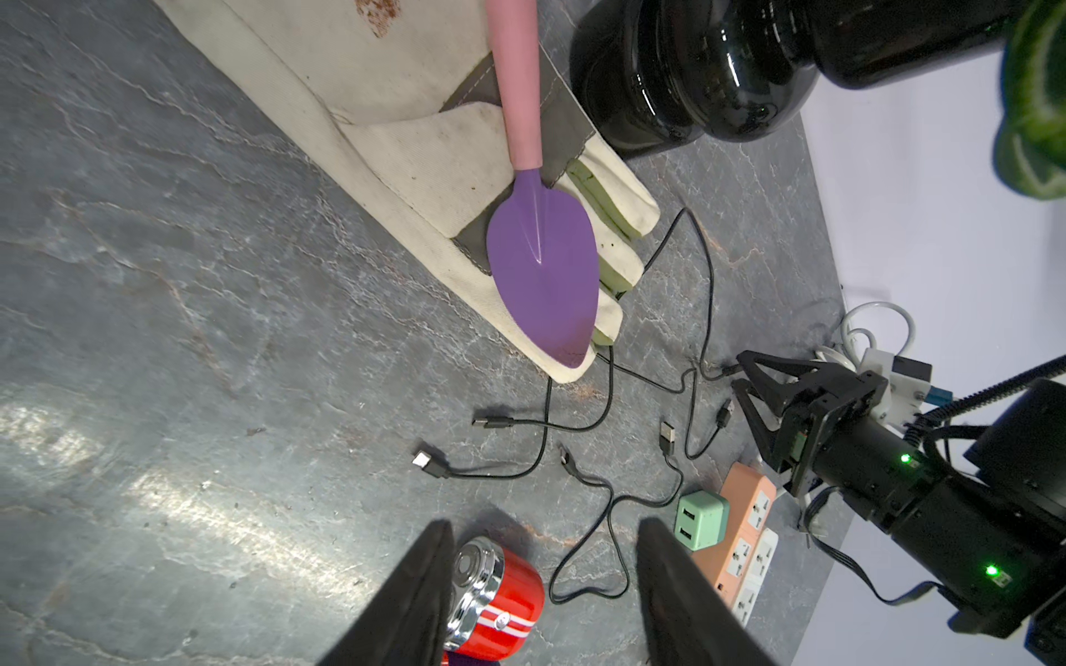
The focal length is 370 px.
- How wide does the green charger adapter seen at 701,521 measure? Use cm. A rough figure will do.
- Somewhere near 5 cm.
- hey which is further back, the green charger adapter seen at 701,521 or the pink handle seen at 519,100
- The green charger adapter is the more distant one.
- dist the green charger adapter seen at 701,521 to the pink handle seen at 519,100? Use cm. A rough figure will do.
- About 35 cm.
